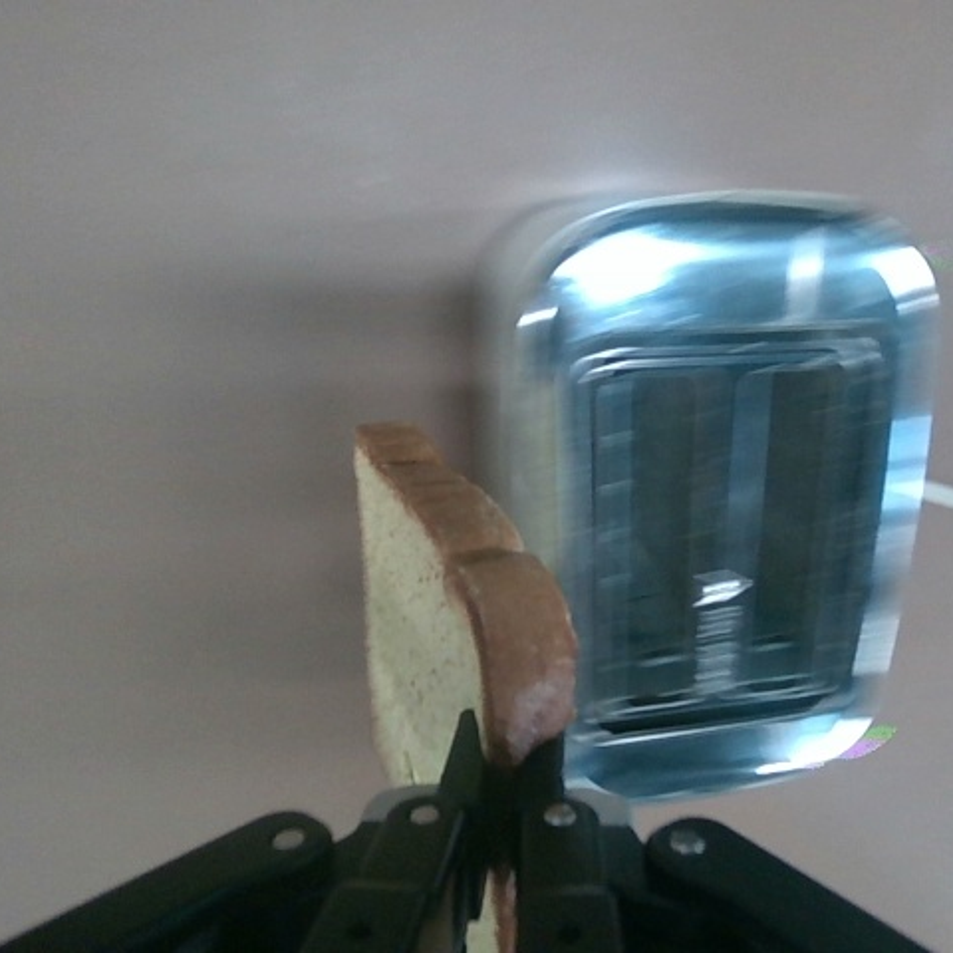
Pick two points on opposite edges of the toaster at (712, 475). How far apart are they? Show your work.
Actual size ≈ 24.7 cm
Edges: (706, 195), (720, 789)
Size in the image = sqrt((720 - 706)^2 + (789 - 195)^2) = 594 px
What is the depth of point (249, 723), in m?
0.489
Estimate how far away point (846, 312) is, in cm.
27.7
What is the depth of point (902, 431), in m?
0.300
